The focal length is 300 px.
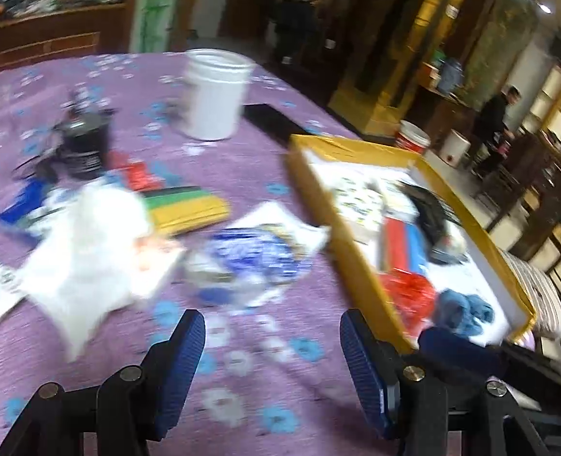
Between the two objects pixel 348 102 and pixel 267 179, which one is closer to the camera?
pixel 267 179

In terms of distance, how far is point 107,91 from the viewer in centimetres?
40.1

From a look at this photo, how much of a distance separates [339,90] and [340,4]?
1618mm

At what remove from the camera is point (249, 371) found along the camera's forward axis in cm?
18.3

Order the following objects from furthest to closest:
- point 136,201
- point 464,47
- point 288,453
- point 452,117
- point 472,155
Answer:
point 472,155, point 452,117, point 464,47, point 136,201, point 288,453

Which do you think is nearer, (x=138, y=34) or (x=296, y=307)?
(x=296, y=307)

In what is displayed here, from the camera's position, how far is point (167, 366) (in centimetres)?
7.7

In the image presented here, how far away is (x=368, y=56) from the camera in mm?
1925

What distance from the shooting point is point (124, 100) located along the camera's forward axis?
1.284ft

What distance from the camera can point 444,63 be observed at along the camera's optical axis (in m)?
2.04

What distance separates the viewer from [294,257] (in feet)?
0.69

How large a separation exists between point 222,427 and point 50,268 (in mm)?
152

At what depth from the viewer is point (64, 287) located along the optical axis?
156mm

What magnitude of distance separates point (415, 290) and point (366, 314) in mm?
47

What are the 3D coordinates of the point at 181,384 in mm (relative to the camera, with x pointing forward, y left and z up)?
(82, 31, -50)

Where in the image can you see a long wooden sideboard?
[21,35]

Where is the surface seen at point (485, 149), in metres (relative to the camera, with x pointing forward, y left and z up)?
(3.120, -2.678, 1.049)

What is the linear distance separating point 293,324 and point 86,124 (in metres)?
0.27

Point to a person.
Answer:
(497, 115)
